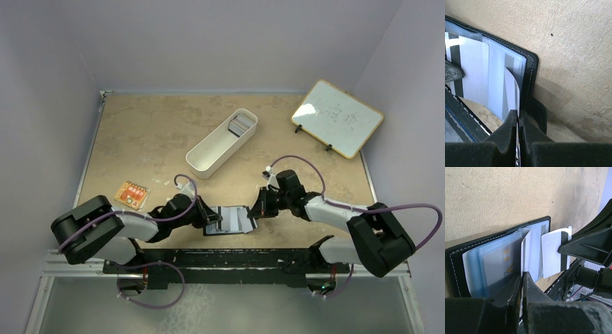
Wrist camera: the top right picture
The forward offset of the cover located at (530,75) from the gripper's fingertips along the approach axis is 2.1 centimeters.
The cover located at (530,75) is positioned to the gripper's right.
